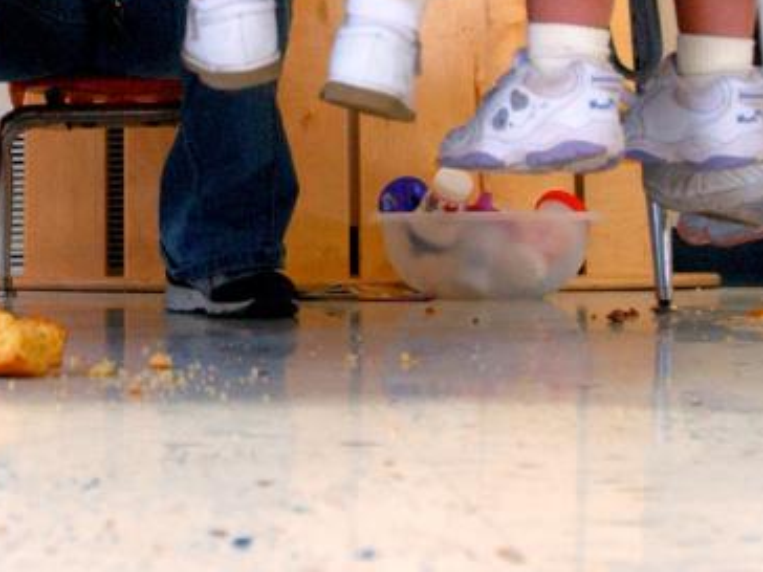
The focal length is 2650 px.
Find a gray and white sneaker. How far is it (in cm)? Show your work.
Position in the image: (543, 122)
Opposite edges: (441, 147), (623, 101)
Apparent span = sqrt((623 - 441)^2 + (147 - 101)^2) = 188 px
Real span: about 12.5 cm
Distance = focal length * real span / apparent span = 2650 * 12.5 / 188 = 176.2 cm
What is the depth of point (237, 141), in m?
2.195
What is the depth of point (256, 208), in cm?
220.9
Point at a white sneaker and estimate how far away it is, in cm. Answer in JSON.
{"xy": [740, 198], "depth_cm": 188.2}
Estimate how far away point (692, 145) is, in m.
1.883
